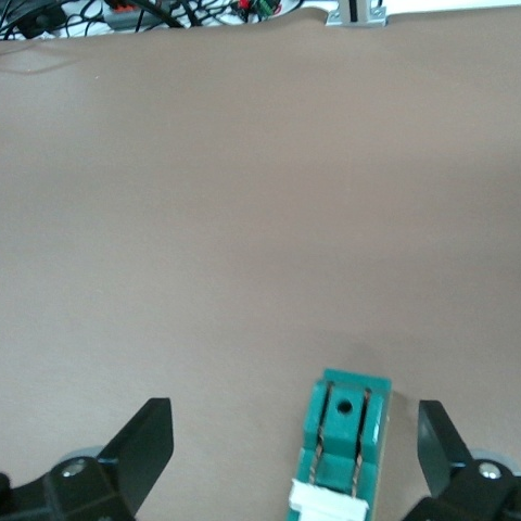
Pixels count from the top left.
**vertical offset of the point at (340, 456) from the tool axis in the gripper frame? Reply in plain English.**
47 millimetres down in the tool frame.

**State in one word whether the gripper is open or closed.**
Open

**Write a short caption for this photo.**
Teal and white part between gripper fingers

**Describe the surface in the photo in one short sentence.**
It is a plain, smooth beige surface.

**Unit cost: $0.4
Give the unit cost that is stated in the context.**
$0.4

